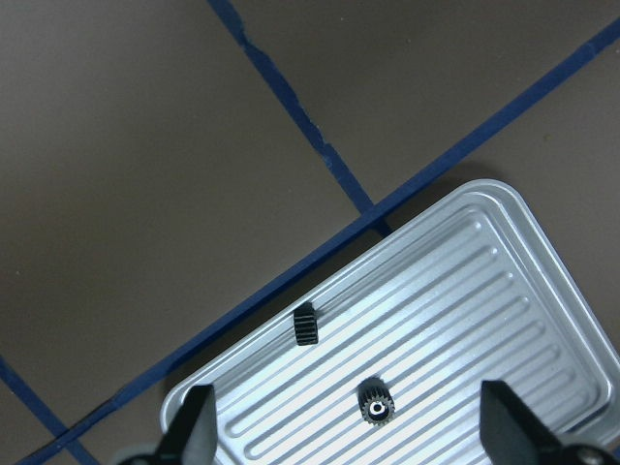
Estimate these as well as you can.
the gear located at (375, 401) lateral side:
Right
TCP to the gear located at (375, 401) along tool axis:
11.3 cm
